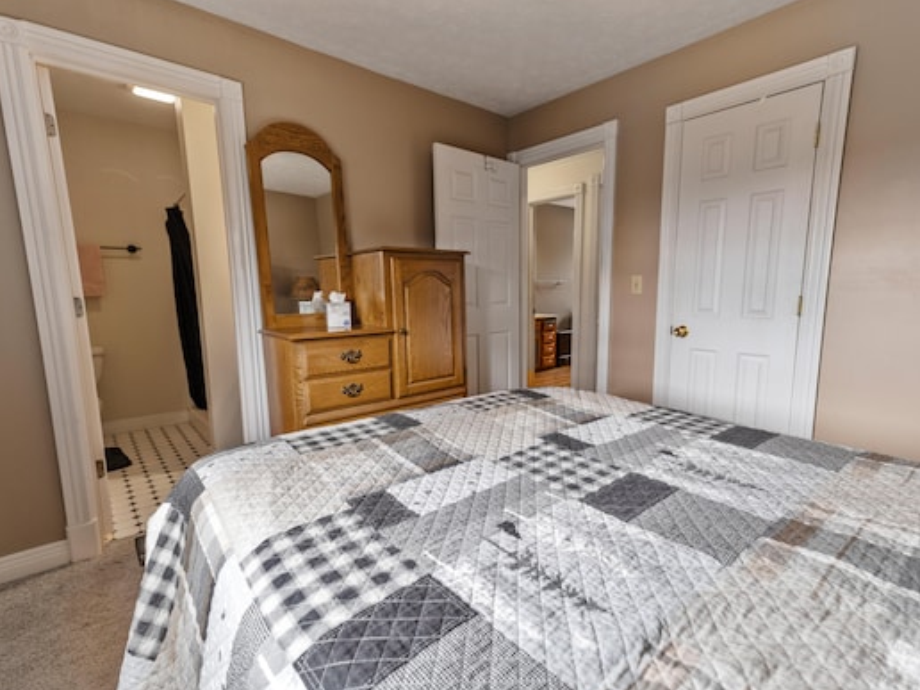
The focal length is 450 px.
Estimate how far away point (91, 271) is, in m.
3.285
